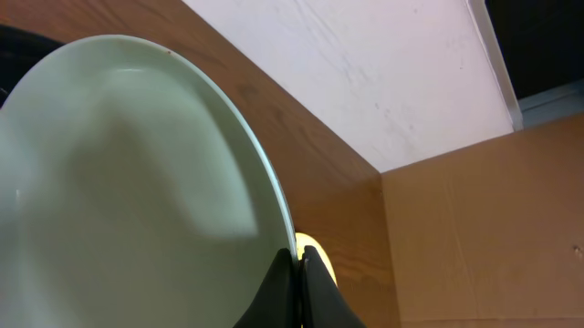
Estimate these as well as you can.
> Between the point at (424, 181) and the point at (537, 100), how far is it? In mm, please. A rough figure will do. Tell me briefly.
The distance separating the point at (537, 100) and the point at (424, 181) is roughly 326 millimeters.
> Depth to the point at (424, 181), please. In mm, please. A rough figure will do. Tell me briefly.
From the viewpoint of this photo, the point at (424, 181) is 822 millimeters away.
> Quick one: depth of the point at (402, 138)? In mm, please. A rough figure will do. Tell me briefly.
The point at (402, 138) lies at roughly 785 millimeters from the camera.
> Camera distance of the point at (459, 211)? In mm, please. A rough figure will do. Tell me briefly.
The camera sees the point at (459, 211) at a depth of 725 millimeters.
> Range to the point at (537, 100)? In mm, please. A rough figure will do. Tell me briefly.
In this image, the depth of the point at (537, 100) is roughly 717 millimeters.
